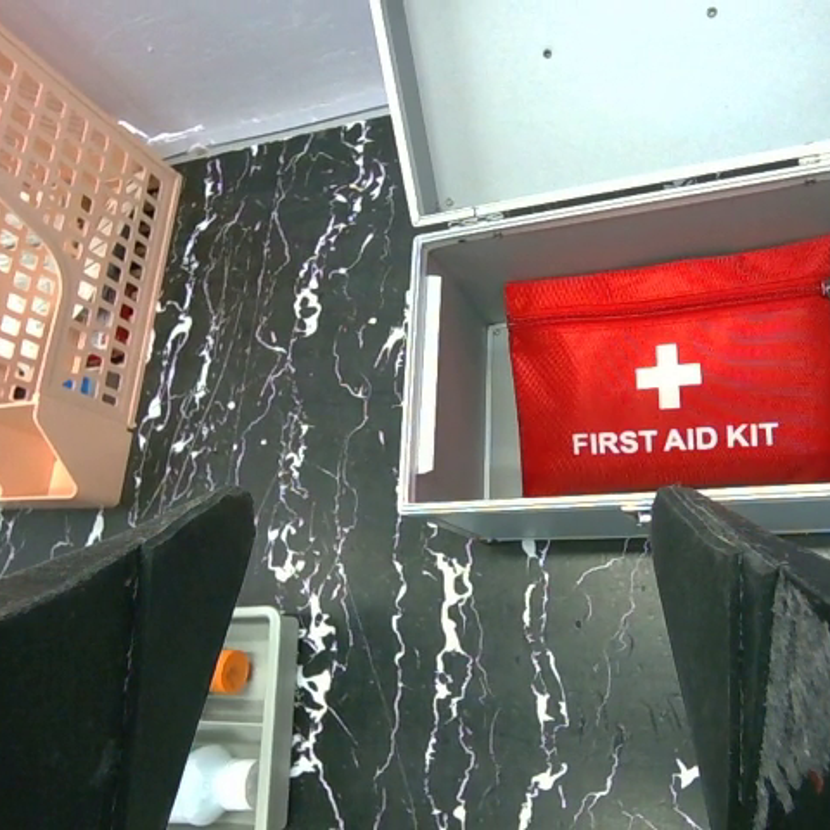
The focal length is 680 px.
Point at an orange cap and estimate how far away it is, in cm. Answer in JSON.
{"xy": [234, 666], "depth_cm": 45.3}
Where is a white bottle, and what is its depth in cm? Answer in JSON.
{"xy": [218, 782], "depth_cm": 41.8}
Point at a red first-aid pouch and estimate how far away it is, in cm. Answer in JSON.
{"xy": [687, 372], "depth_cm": 38.2}
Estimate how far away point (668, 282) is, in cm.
38.9
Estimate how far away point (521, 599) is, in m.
0.43
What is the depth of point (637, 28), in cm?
35.5
